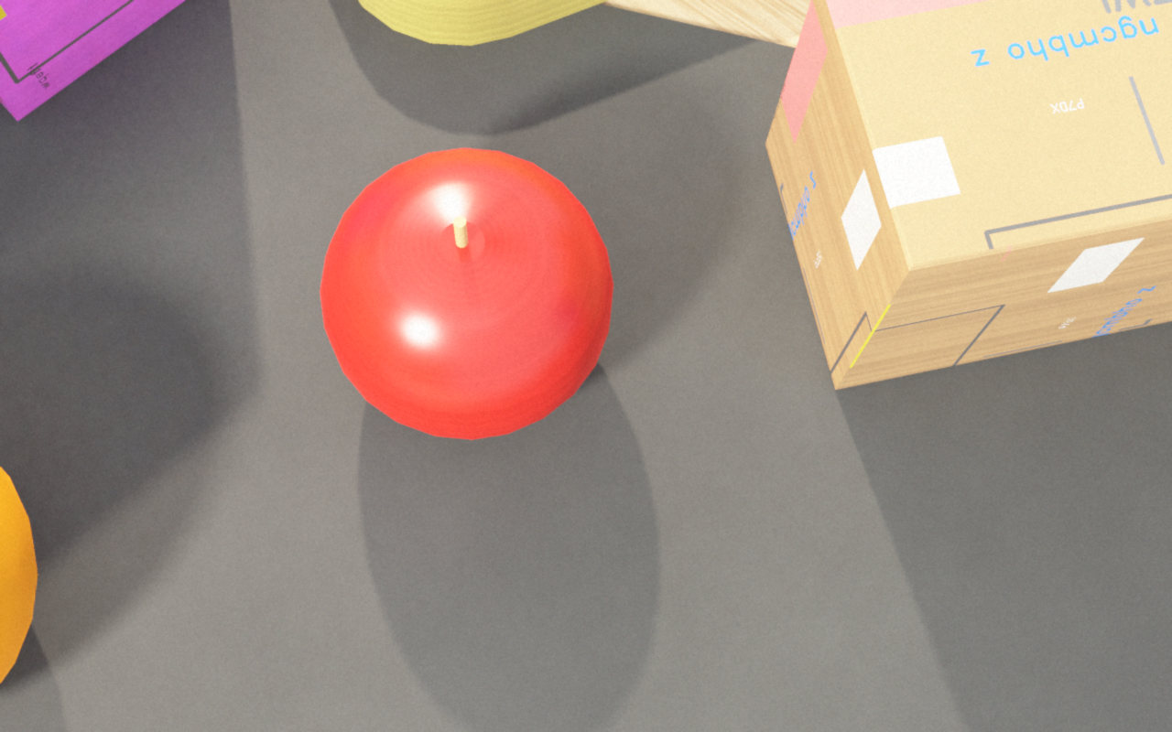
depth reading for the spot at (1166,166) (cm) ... 30
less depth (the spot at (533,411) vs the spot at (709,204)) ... spot at (533,411)
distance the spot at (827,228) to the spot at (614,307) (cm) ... 6
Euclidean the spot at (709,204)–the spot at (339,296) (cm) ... 11
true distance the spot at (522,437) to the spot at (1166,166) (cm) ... 15
